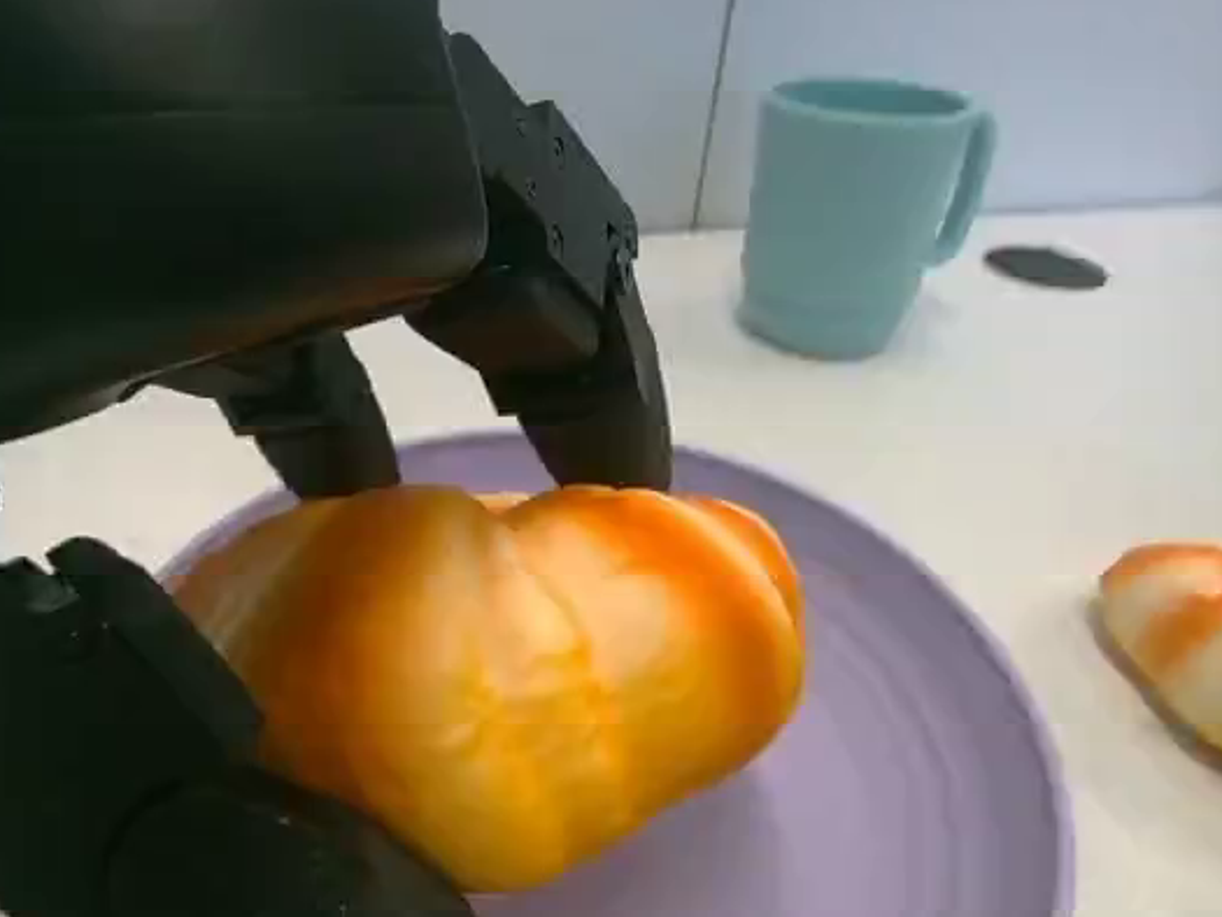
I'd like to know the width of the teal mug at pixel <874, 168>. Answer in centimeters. 8.9 cm
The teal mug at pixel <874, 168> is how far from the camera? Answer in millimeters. 325 mm
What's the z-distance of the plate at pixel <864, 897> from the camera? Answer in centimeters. 18.3 cm
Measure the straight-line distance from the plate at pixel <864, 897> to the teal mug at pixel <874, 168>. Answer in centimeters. 25.2 cm
